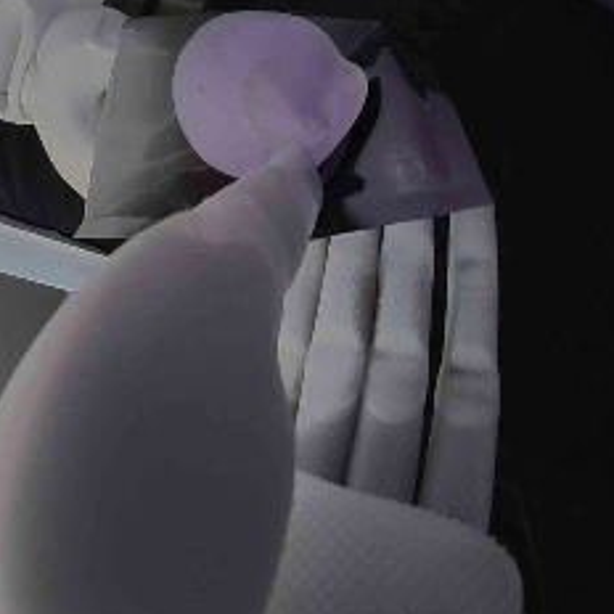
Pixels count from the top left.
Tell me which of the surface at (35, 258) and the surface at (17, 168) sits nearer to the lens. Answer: the surface at (17, 168)
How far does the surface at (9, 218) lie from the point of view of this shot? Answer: 121.9 centimeters
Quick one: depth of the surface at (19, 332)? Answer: 111.5 centimeters
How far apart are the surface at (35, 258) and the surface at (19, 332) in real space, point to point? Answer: 29.3 centimeters
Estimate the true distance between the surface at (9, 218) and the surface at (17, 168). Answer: 26.6 centimeters
